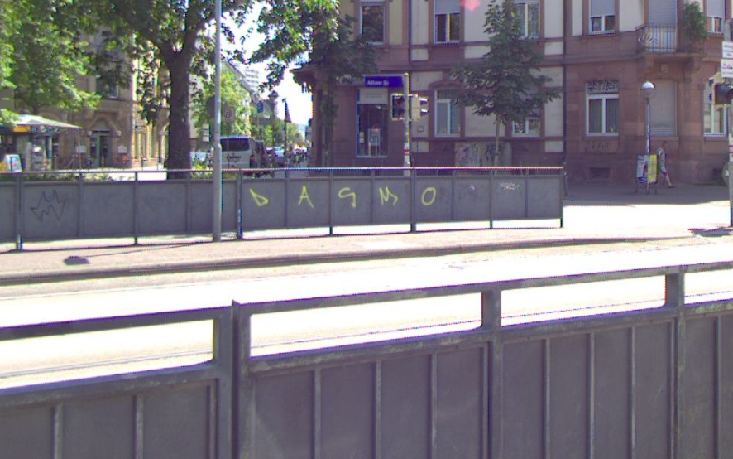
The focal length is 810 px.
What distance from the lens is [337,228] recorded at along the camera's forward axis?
1250cm

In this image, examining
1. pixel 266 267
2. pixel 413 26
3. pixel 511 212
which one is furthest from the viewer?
pixel 413 26

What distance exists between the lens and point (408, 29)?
3363 cm

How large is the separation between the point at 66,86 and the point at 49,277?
4601 cm

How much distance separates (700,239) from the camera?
1222 centimetres

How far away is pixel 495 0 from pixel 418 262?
2410 cm

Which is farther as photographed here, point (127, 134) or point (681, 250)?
point (127, 134)

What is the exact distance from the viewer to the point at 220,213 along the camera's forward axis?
11834mm

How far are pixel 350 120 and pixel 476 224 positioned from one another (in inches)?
870

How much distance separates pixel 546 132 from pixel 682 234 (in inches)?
752

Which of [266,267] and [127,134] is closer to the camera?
[266,267]

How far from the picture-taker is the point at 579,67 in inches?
1196

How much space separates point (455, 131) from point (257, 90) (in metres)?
9.40

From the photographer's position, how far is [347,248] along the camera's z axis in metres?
10.6

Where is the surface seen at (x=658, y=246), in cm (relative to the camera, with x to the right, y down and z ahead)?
(421, 25, 1156)

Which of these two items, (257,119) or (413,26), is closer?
(413,26)

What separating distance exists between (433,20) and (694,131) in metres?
12.1

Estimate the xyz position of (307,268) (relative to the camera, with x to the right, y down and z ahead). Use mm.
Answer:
(-690, 427, 9955)

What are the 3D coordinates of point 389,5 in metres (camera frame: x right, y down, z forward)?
(0.95, -9.06, 33.61)

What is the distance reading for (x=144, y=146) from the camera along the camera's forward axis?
7384 cm

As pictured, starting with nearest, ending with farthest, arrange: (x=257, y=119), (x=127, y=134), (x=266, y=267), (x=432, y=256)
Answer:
(x=266, y=267), (x=432, y=256), (x=257, y=119), (x=127, y=134)

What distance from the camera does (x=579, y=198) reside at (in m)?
21.9

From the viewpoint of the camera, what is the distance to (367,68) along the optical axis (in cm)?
3376
